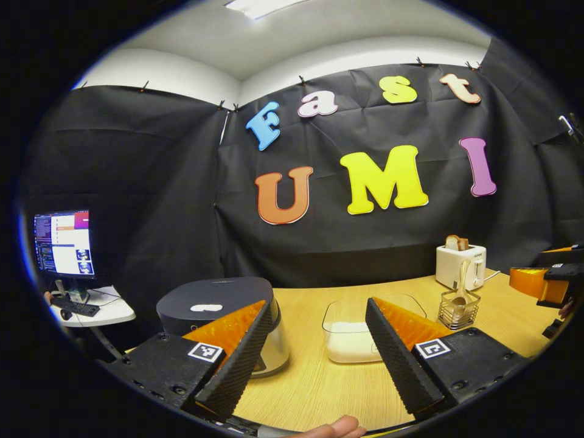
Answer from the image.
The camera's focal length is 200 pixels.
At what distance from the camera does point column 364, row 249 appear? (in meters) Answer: I'd estimate 0.700 m.
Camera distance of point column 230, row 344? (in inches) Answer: About 3.1 in from the camera.
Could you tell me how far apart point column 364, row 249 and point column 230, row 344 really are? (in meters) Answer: Roughly 0.698 m in a straight line.
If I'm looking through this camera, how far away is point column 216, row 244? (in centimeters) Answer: That's 99.5 cm.
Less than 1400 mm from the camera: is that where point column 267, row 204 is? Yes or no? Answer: yes
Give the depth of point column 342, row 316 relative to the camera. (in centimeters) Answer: 47.7 cm.
